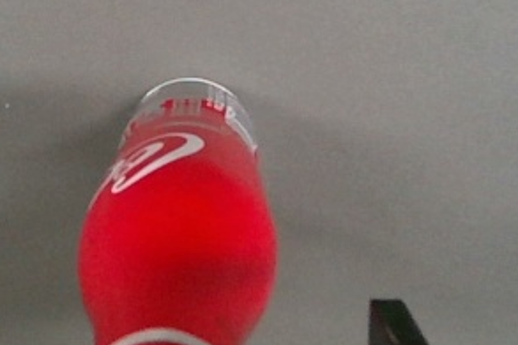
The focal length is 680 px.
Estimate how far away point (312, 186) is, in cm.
28.8
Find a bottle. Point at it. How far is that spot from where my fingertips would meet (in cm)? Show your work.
Where the fingertips would meet: at (161, 313), depth ≈ 15.5 cm
Bottle: at (175, 246), depth ≈ 15.4 cm
Ahead = object depth − fingertip depth = 15.4 − 15.5 = -0.1 cm
Right of the fingertips ≈ 0.3 cm
Down from the fingertips ≈ -1.5 cm
Straight-line distance = √(ahead² + right² + down²) = √((-0.1)² + 0.3² + (-1.5)²) = 1.5 cm
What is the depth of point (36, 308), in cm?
29.6
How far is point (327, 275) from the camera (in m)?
0.29
